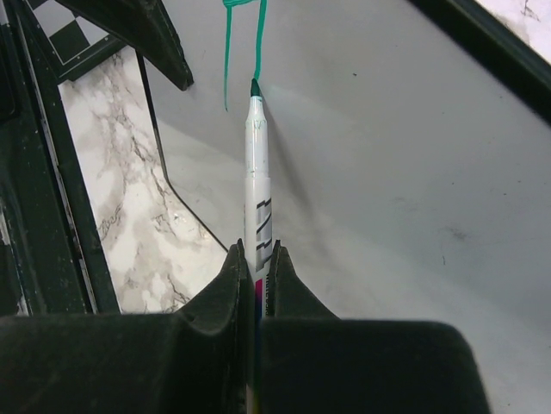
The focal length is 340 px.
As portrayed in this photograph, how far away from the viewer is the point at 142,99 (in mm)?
362

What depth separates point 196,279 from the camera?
342 mm

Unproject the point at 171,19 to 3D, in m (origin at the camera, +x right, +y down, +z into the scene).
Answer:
(-0.044, -0.078, 0.137)

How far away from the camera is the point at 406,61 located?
0.073 meters

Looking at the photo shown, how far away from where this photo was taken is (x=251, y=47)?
112 millimetres

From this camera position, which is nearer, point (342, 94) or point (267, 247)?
point (342, 94)

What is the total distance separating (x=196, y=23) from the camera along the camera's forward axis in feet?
0.416

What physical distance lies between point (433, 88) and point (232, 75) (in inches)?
3.21

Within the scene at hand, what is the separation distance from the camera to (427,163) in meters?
0.086

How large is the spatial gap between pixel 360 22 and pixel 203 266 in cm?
30.0

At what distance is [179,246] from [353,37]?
0.303m

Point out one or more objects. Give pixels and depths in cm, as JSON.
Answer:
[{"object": "green marker", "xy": [255, 164], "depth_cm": 12.0}]

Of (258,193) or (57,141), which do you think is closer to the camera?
(258,193)

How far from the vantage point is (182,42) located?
143 mm

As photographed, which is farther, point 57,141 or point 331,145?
point 57,141

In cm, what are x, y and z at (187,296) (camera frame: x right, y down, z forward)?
(-9.2, 8.8, 34.2)

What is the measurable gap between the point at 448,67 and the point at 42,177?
1.382 feet

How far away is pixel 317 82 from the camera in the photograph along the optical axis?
0.322ft
